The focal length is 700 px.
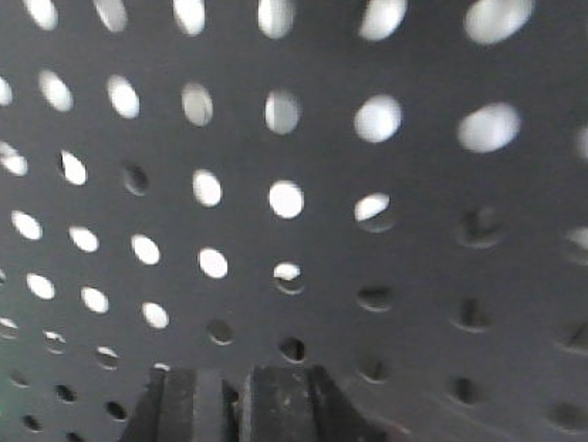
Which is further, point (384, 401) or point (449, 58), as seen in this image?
point (384, 401)

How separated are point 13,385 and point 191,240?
8.2 centimetres

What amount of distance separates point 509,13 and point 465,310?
0.051 metres

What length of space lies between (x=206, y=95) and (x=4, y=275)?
79 millimetres

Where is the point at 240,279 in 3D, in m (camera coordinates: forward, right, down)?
(0.144, -0.011, 0.012)

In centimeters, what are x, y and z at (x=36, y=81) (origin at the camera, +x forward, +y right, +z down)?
(14.0, -5.2, -2.8)

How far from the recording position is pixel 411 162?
121 mm

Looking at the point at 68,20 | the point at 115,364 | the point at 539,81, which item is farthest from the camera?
the point at 115,364

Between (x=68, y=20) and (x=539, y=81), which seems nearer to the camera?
(x=539, y=81)

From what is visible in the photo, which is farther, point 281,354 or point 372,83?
point 281,354

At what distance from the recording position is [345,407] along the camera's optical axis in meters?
0.099

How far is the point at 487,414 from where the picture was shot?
0.445 feet

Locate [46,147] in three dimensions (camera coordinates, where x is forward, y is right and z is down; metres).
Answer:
(0.146, -0.053, -0.016)

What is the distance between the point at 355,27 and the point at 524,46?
25 mm

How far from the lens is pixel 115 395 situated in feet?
0.566

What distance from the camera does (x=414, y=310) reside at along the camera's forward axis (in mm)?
133

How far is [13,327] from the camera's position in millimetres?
178

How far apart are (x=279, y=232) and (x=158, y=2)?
47 mm

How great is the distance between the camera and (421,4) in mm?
110

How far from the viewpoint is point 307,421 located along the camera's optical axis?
0.307ft

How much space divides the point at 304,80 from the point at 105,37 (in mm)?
39

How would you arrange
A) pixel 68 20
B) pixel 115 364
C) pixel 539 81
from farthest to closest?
pixel 115 364
pixel 68 20
pixel 539 81

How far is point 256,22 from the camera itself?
0.118m
